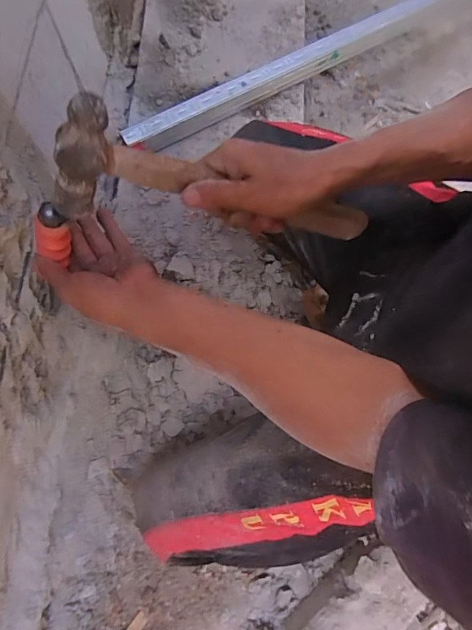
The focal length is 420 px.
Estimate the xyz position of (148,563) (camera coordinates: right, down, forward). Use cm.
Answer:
(-12.1, 34.4, 58.0)

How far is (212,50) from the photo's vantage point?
2.399 ft

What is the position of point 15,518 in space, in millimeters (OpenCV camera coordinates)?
(-262, 241, 497)

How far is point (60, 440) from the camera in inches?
22.07

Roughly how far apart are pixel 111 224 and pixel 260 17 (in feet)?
1.868

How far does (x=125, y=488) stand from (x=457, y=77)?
3.427ft

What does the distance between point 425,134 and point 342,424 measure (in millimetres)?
246

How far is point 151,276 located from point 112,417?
29.7cm

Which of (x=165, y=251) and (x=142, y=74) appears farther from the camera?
(x=142, y=74)

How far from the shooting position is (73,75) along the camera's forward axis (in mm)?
554

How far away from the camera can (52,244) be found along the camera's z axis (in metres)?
0.394

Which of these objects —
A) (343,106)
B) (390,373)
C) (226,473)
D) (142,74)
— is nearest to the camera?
(390,373)

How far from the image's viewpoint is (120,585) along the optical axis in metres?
0.569

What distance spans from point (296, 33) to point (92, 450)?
0.781 meters

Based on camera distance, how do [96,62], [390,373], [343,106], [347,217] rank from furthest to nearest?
[343,106], [96,62], [347,217], [390,373]

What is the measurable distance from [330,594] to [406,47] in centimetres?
106.3

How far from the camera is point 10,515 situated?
489mm

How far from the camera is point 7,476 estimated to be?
0.481m

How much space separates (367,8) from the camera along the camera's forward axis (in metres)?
0.973

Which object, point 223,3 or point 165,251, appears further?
point 223,3

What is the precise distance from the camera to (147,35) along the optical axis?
2.401 ft

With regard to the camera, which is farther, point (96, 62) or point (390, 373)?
point (96, 62)

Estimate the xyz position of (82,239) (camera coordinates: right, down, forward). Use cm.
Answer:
(-15.7, -7.7, 42.8)
